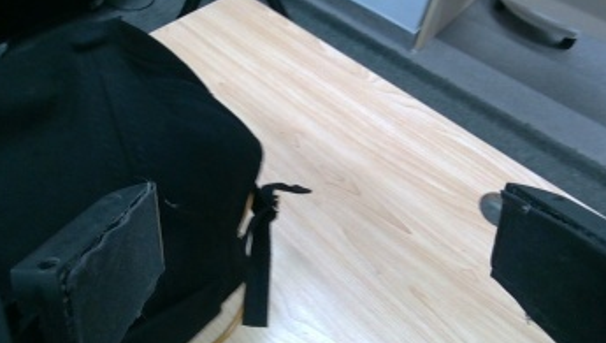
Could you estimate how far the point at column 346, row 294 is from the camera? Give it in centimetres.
approximately 38.4 cm
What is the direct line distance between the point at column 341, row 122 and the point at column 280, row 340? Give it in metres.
approximately 0.289 m
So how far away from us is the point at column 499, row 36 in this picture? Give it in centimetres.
approximately 173.6 cm
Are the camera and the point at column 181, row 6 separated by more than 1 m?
yes
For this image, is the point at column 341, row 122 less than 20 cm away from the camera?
no
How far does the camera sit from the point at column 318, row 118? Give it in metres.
approximately 0.522 m
